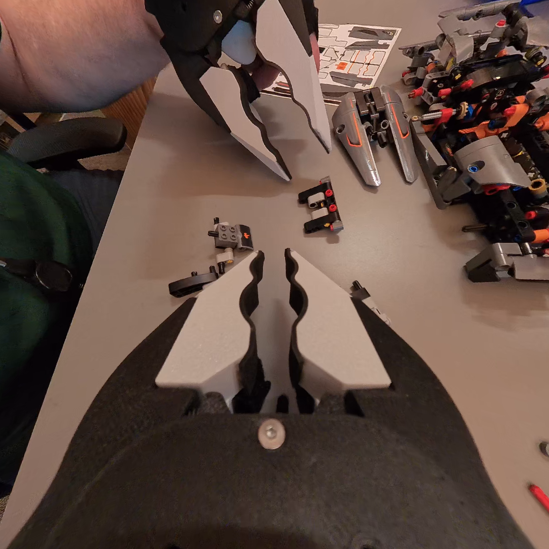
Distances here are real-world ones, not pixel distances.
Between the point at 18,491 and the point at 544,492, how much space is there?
0.323 meters

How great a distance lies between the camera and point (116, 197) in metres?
0.251

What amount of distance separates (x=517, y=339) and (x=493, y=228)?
79 millimetres

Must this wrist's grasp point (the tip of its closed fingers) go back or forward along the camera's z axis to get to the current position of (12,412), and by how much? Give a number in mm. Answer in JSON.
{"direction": "forward", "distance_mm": 59}

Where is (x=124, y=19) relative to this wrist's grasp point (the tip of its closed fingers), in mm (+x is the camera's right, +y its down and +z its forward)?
(-142, -226, 66)

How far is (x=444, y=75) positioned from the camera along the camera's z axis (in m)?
0.218

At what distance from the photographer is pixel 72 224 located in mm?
261

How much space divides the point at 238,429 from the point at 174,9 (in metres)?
0.241

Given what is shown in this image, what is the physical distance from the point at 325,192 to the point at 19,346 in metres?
0.293

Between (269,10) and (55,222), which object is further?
(55,222)

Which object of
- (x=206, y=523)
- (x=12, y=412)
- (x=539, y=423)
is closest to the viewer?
(x=206, y=523)

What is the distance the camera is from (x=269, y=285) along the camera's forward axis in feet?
0.626

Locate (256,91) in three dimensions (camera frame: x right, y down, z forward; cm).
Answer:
(-1.7, -17.8, 22.3)

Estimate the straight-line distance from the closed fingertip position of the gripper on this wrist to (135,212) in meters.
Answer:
0.176

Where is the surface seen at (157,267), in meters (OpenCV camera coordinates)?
(-0.107, -0.006, 0.211)

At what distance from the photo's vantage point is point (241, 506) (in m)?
0.040

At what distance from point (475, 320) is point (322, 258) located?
114mm

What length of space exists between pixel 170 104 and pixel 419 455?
1.315ft

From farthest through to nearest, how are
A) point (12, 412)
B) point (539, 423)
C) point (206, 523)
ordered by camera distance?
point (12, 412), point (539, 423), point (206, 523)

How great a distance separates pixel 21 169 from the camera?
239 mm

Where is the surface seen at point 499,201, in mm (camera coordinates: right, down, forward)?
(162, -52, 165)

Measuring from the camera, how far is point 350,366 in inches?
2.67

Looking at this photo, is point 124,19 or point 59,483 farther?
point 124,19

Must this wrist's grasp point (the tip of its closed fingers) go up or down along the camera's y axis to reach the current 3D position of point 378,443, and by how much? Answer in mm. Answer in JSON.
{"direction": "down", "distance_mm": 50}

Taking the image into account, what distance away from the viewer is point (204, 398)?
2.45 inches

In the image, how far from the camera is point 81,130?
40.7 centimetres
